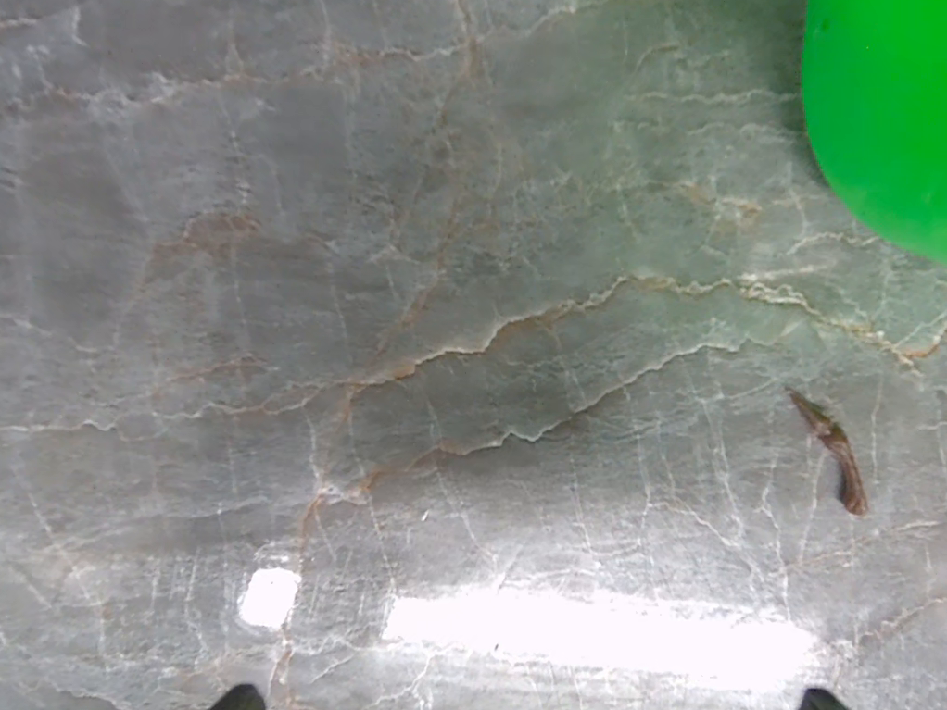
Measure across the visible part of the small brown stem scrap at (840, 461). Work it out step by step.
Actual size ≈ 2.9 cm
Endpoints: (811, 402), (865, 513)
Apparent size = √((865 − 811)² + (513 − 402)²) = 123 px
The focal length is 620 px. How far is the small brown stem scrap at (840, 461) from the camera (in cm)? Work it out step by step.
Depth = focal length × actual size / apparent size = 620 × 2.9 / 123 = 14.6 cm
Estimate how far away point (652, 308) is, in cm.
13.4
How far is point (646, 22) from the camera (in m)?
0.124
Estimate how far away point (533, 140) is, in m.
0.126
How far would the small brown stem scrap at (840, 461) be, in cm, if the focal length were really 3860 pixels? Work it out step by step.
Depth = focal length × actual size / apparent size = 3860 × 2.9 / 123 = 91.0 cm
